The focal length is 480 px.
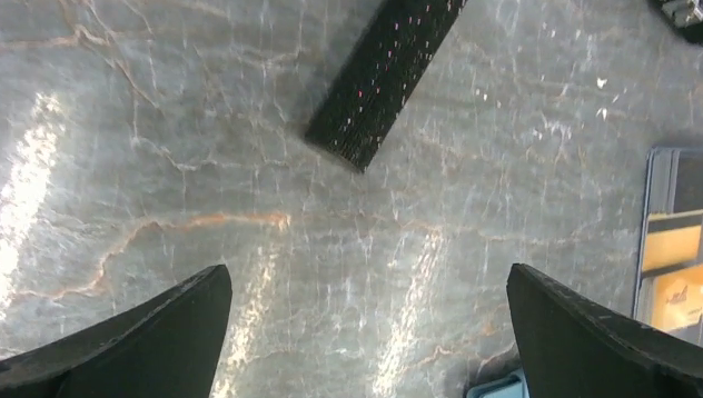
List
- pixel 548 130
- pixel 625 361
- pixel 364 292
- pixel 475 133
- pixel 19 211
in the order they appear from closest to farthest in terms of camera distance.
1. pixel 625 361
2. pixel 19 211
3. pixel 364 292
4. pixel 475 133
5. pixel 548 130

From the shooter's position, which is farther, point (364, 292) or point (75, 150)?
point (364, 292)

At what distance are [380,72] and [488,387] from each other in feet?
0.809

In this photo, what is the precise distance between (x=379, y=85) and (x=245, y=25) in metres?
0.078

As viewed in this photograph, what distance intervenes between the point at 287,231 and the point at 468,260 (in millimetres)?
139

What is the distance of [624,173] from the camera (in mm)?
405

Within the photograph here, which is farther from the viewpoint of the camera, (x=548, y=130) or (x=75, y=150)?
(x=548, y=130)

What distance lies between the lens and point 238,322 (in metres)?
0.281

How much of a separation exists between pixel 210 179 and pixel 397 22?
0.132 metres

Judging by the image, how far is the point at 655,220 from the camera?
0.423 metres

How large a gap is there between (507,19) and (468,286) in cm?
19.1

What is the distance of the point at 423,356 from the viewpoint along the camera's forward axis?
0.341 m

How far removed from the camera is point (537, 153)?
1.181 ft

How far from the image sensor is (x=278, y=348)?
29.3cm

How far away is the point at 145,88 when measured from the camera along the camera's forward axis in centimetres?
24.5

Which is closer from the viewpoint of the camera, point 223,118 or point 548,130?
point 223,118

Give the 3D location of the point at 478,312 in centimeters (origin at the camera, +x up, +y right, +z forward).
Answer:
(-8.6, 9.6, 35.7)

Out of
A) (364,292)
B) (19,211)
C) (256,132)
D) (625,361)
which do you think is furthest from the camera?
(364,292)

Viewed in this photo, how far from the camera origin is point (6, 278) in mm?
231

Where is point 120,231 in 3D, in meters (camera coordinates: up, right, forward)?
(-0.017, -0.117, 0.249)

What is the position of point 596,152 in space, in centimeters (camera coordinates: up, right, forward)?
(3.8, 20.2, 38.6)

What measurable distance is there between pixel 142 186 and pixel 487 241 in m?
0.233

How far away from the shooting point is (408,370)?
13.27 inches
